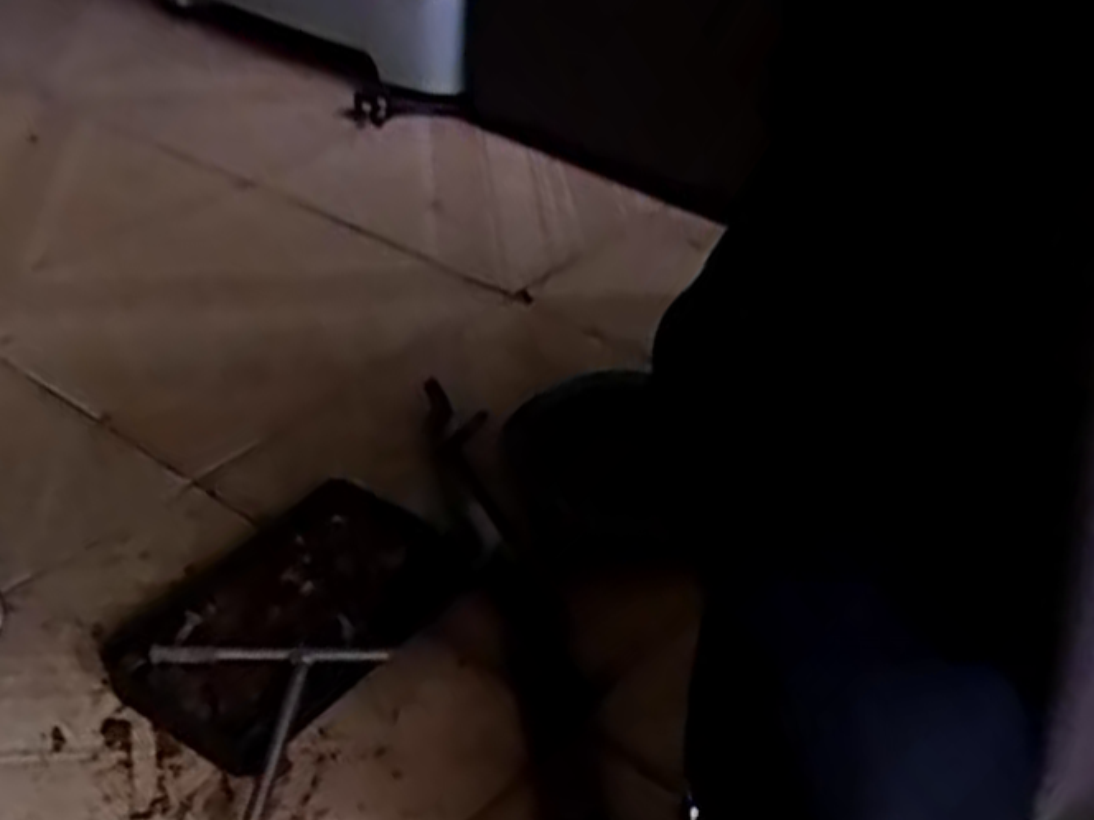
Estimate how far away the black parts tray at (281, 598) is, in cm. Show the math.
Opposite edges: (158, 728), (406, 509)
Physical size ≈ 17.6 cm
Apparent size = √((406 − 158)² + (728 − 509)²) = 331 px
Focal length ≈ 1270 px
Depth = focal length × physical size ÷ apparent size = 1270 × 17.6 ÷ 331 = 67.5 cm
